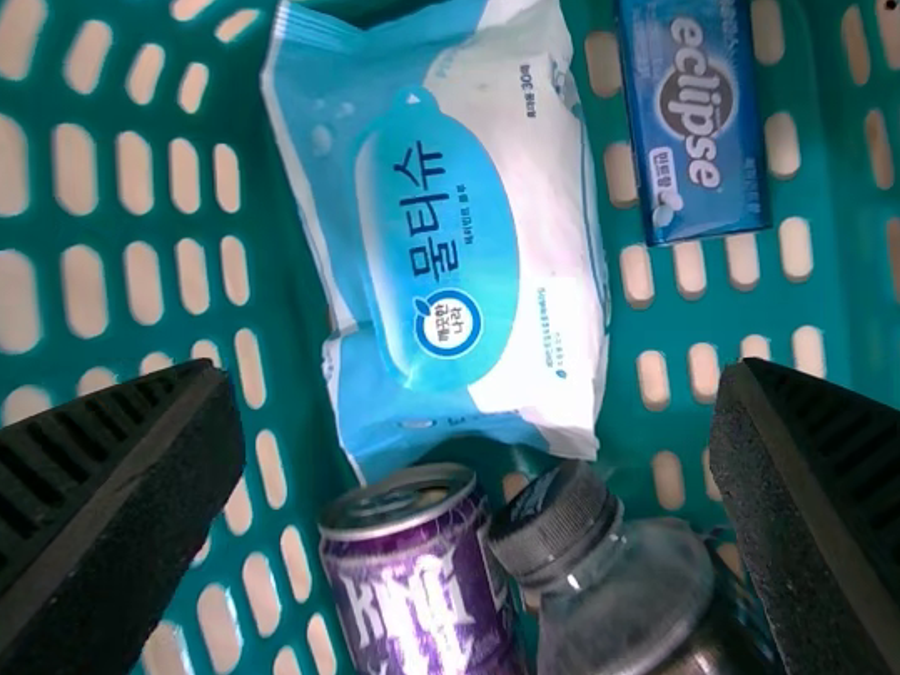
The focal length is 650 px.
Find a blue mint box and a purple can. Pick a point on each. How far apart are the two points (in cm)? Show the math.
Blue mint box: at (693, 112), depth ≈ 19.5 cm
Purple can: at (426, 607), depth ≈ 19.3 cm
Difference across the image ≈ 16.8 cm
Depth difference = 19.5 - 19.3 = 0.2 cm
Total distance = √(difference across the image² + depth difference²) = √(16.8² + 0.2²) = 16.8 cm
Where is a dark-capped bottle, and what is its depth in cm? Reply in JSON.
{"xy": [632, 607], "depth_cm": 18.2}
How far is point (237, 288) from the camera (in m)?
0.211
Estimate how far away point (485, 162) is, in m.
0.178
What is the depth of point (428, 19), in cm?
19.6
